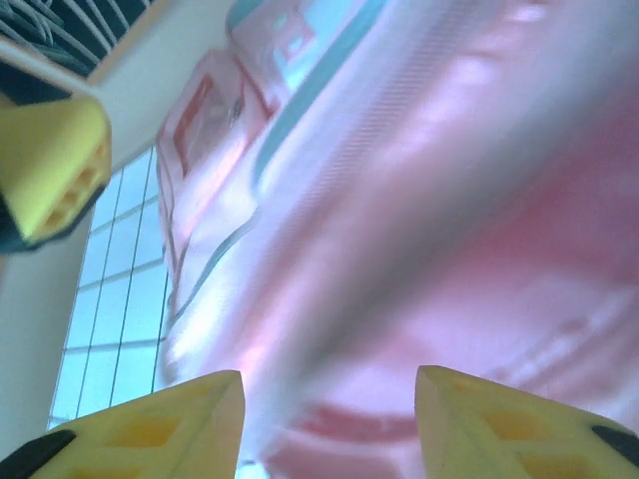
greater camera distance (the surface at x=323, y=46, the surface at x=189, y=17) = The surface at x=189, y=17
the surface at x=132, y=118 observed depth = 61cm
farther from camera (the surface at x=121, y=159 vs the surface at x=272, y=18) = The surface at x=121, y=159
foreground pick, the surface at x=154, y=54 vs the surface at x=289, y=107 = The surface at x=289, y=107
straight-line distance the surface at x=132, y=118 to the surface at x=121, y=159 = 11cm
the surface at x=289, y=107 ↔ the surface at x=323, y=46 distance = 4cm
